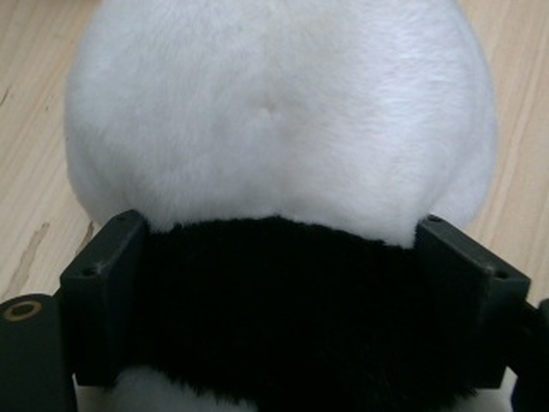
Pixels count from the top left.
Who's farther from the camera here, the spot at pixel (42, 316) or the spot at pixel (172, 139)?
=> the spot at pixel (172, 139)
Depth of the spot at pixel (319, 127) from the viewer?
=> 81 mm
What's the z-distance of the spot at pixel (398, 230) from the camera?
=> 88 mm
